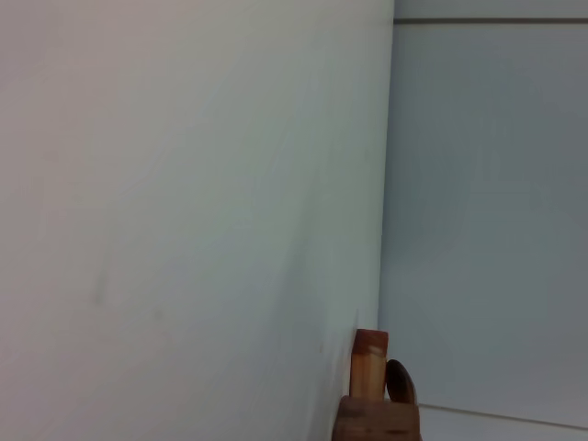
in the picture how much farther away the spot at (308, 50) is than the spot at (90, 24)
a) 7.3cm
b) 3.5cm
c) 15.0cm
a

in the picture how much farther away the spot at (277, 62) is than the spot at (50, 292)
a) 21.9cm
b) 45.4cm
c) 5.1cm
d) 10.5cm
c

in the picture how much farther away the spot at (421, 134) is than the spot at (303, 141)
a) 71.2cm
b) 49.4cm
c) 34.3cm
d) 102.6cm
c

Under 20cm from the camera, the spot at (287, 183)?
a) Yes
b) No
a

Straight-line distance, the spot at (90, 24) to the spot at (303, 141)?
a) 7.5cm
b) 13.7cm
a

